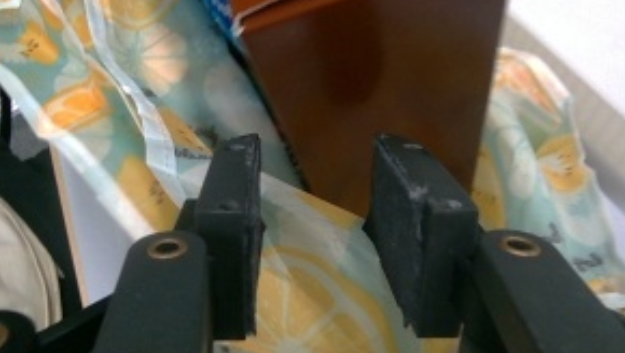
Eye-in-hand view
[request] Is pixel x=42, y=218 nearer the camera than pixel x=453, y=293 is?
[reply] no
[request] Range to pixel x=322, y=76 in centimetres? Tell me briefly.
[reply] By my estimate, pixel x=322, y=76 is 8.7 centimetres from the camera.
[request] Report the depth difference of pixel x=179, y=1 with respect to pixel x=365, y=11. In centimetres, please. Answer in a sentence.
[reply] Behind pixel x=365, y=11, at a greater camera distance, sits pixel x=179, y=1, by 11.4 centimetres.
